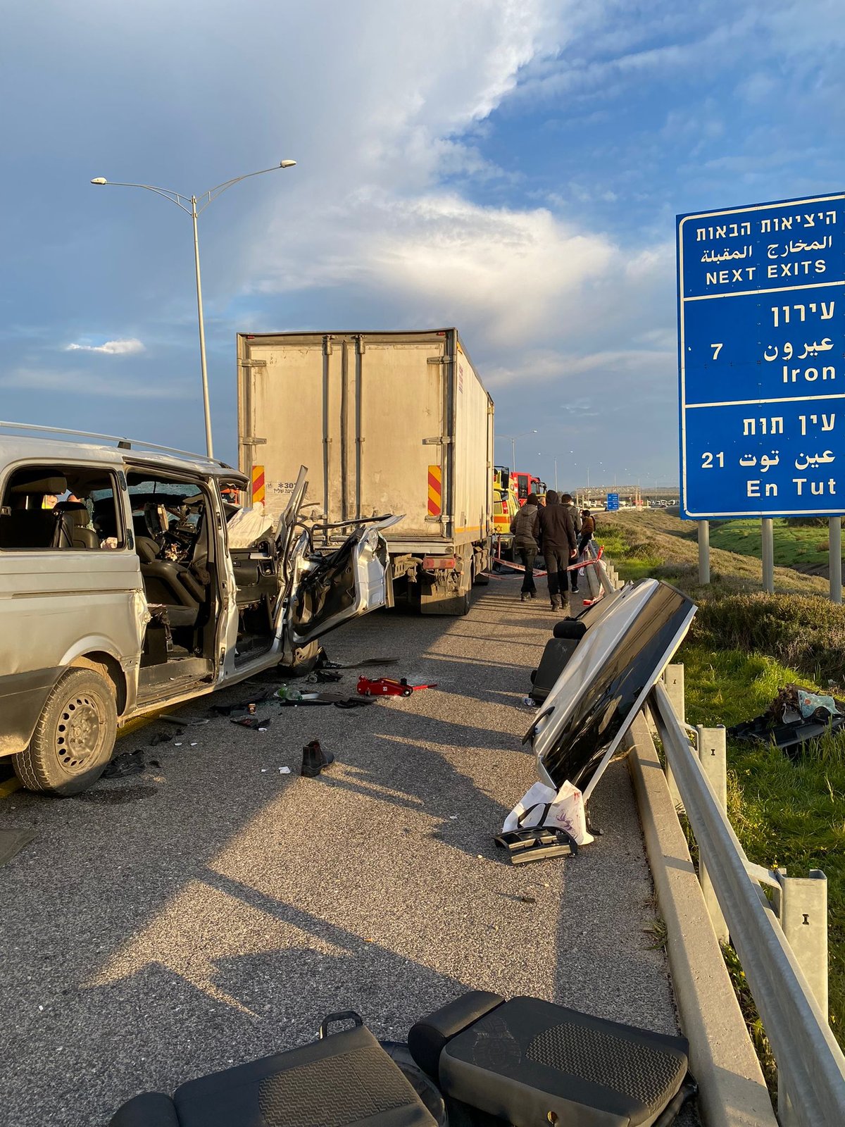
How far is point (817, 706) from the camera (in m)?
6.250
